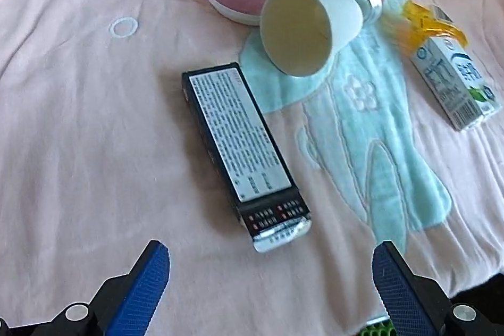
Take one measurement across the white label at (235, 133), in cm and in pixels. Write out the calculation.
Real size ~ 3.5 cm
Edge pixels: (214, 143), (262, 122)
Apparent size = sqrt((262 - 214)**2 + (143 - 122)**2) = 52 px
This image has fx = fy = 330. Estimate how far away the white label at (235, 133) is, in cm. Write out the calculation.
Distance from the camera = focal length * real size / apparent size = 330 * 3.5 / 52 = 22.2 cm
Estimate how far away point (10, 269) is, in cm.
13.7
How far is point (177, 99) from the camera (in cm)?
22.8
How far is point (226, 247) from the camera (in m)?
0.190
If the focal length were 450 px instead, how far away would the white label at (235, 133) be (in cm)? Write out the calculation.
Distance from the camera = focal length * real size / apparent size = 450 * 3.5 / 52 = 30.3 cm
